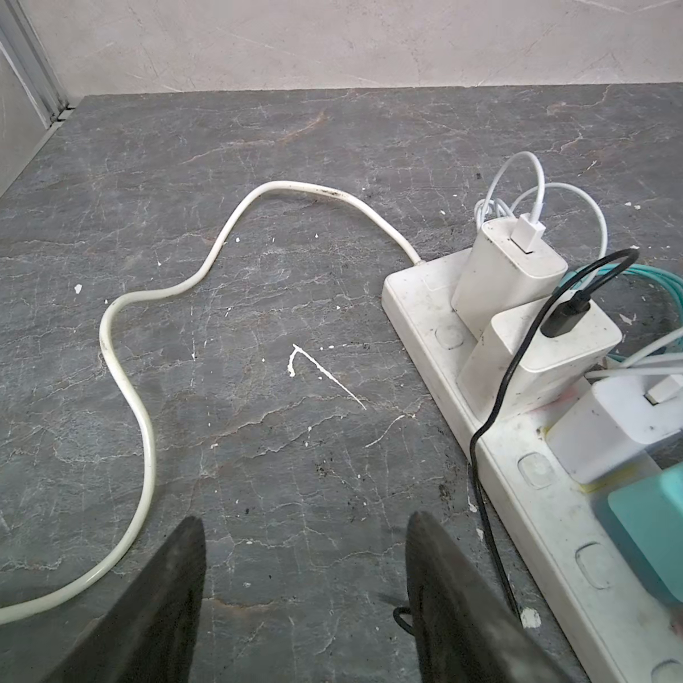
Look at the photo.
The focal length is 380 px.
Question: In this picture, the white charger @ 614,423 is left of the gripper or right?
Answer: right

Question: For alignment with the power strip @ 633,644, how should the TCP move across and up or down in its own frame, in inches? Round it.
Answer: 5 right; 4 down

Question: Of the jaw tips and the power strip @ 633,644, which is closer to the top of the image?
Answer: the jaw tips

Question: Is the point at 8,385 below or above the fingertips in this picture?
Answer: above

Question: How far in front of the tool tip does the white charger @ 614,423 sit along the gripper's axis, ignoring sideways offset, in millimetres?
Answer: 61

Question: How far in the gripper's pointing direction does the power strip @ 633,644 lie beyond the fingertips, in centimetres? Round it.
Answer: 2

